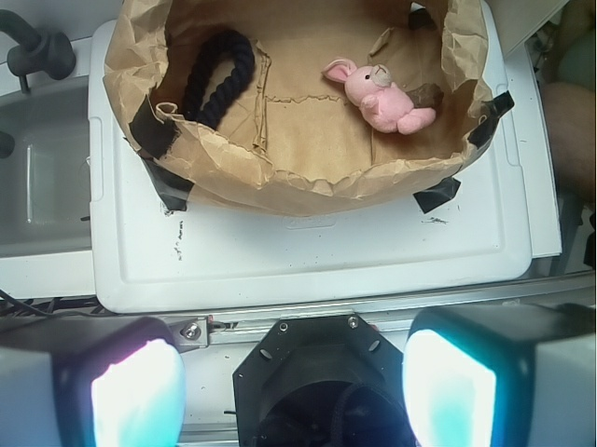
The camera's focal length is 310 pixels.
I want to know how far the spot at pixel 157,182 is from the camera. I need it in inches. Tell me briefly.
The spot at pixel 157,182 is at a depth of 9.5 inches.

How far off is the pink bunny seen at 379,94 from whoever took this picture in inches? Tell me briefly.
The pink bunny seen at 379,94 appears at a camera distance of 9.8 inches.

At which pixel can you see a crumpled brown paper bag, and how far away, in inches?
279,182, 5.9 inches

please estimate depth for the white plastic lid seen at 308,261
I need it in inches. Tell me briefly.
From the lens, the white plastic lid seen at 308,261 is about 10.9 inches away.

